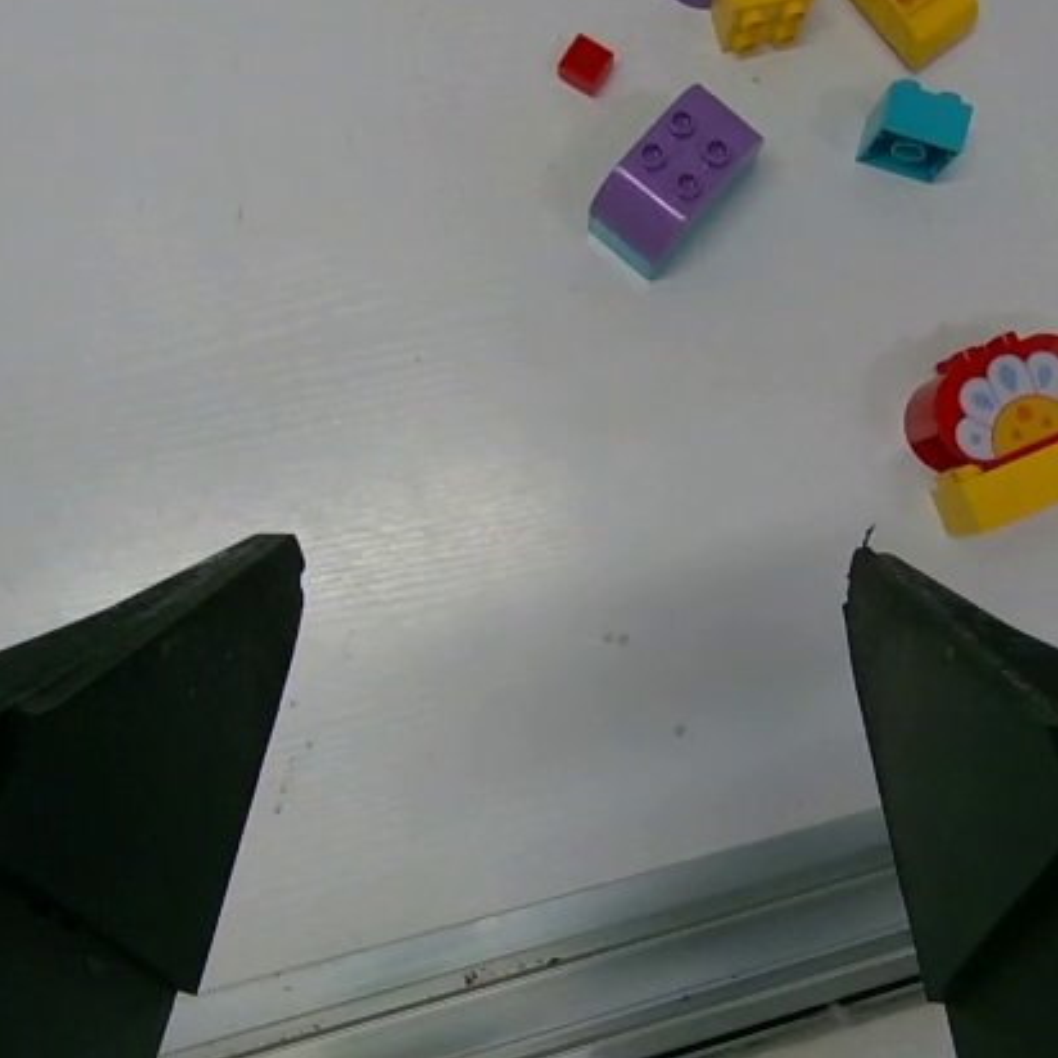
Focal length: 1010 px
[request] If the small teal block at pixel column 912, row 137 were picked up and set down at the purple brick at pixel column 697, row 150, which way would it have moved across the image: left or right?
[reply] Left
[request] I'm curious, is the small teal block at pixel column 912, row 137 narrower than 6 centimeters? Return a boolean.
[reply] True
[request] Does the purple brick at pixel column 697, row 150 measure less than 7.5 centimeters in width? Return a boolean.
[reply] True
